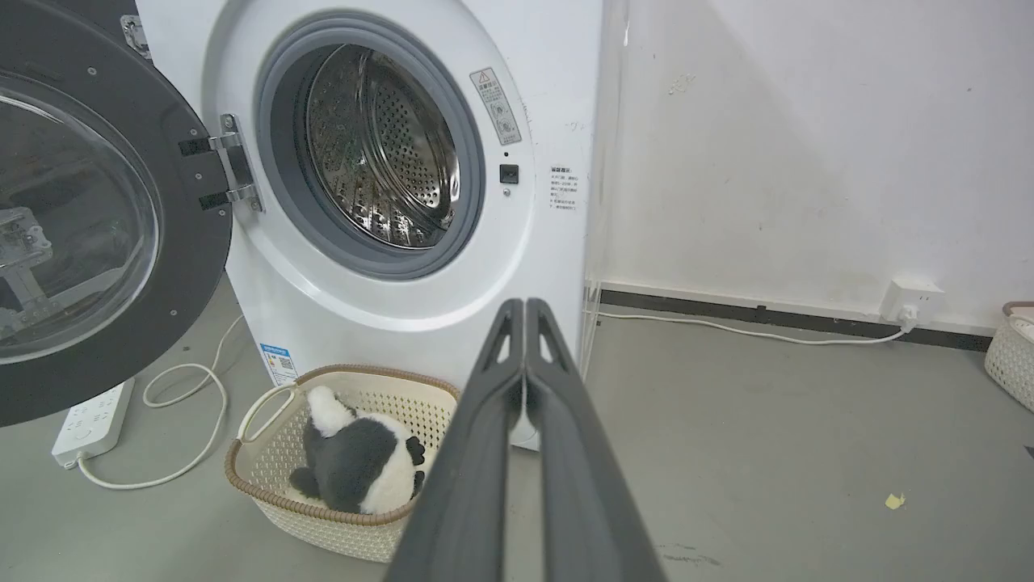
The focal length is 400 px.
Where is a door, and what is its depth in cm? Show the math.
Pixel: (97, 219)
Endpoints: (116, 38), (116, 385)
Apparent size = 385 - 38 = 347 px
Actual size ≈ 42.0 cm
Depth = focal length × actual size / apparent size = 400 × 42.0 / 347 = 48.4 cm
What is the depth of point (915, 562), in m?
0.50
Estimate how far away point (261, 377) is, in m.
0.87
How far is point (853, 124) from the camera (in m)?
0.75
